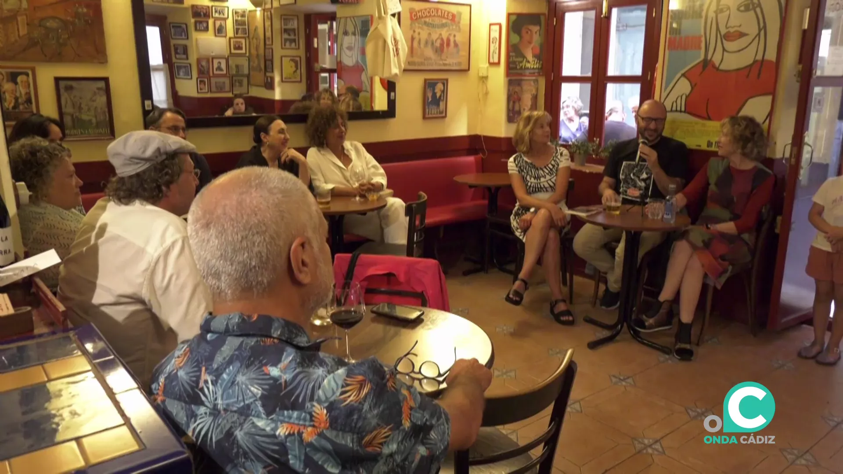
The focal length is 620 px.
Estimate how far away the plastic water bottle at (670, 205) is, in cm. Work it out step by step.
Opposite edges: (673, 184), (668, 222)
Physical size ≈ 22.5 cm
Apparent size = sqrt((673 - 668)^2 + (222 - 184)^2) = 38 px
Depth = focal length * physical size / apparent size = 620 * 22.5 / 38 = 367.1 cm
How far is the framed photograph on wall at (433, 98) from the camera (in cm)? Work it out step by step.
Opposite edges: (435, 78), (434, 118)
Physical size ≈ 35.0 cm
Apparent size = sqrt((435 - 434)^2 + (118 - 78)^2) = 40 px
Depth = focal length * physical size / apparent size = 620 * 35.0 / 40 = 542.5 cm
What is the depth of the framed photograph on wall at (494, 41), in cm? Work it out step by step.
Opposite edges: (495, 23), (494, 65)
Physical size ≈ 36.9 cm
Apparent size = sqrt((495 - 494)^2 + (65 - 23)^2) = 42 px
Depth = focal length * physical size / apparent size = 620 * 36.9 / 42 = 544.7 cm
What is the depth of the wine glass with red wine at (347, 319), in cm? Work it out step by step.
Opposite edges: (359, 283), (345, 358)
Physical size ≈ 21.7 cm
Apparent size = sqrt((359 - 345)^2 + (358 - 283)^2) = 76 px
Depth = focal length * physical size / apparent size = 620 * 21.7 / 76 = 177.0 cm
